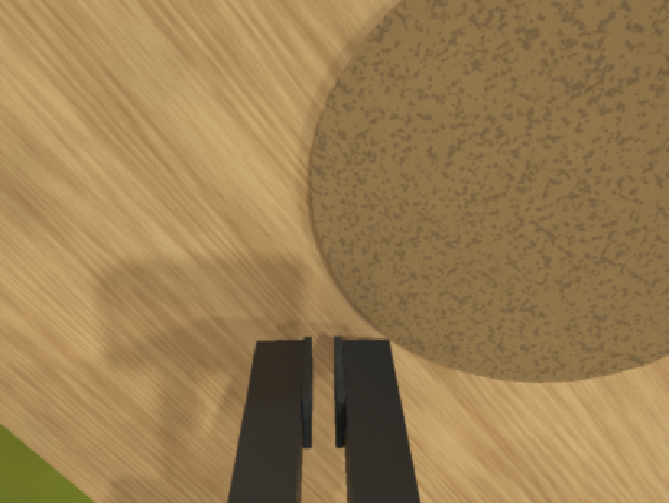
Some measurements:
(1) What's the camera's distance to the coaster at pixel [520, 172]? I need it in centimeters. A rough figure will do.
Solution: about 10 cm
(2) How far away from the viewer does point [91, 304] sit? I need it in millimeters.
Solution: about 151 mm
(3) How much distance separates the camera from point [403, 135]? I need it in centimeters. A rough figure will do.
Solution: about 10 cm
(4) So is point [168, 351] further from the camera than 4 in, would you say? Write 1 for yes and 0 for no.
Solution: 1
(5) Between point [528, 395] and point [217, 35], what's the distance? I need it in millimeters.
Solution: about 123 mm
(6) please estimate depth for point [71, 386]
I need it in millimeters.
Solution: about 175 mm
